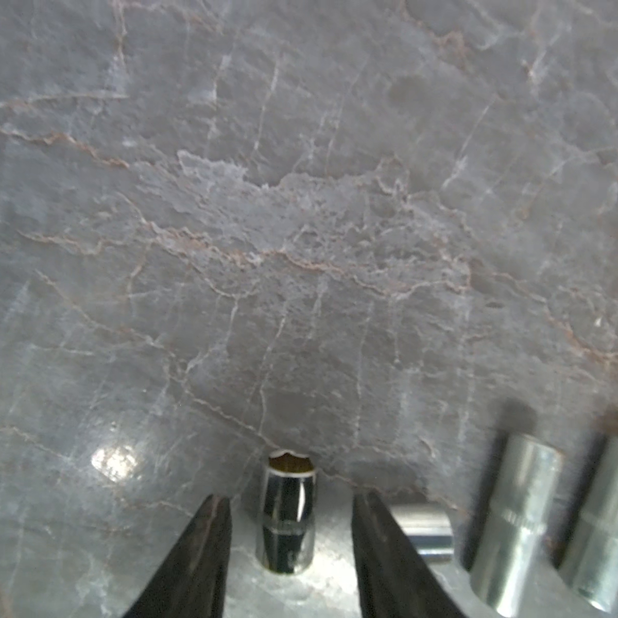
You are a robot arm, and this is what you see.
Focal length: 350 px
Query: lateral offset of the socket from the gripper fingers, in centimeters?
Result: left: 0.1 centimeters
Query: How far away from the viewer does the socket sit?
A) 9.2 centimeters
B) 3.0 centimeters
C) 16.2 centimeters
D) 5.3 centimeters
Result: A
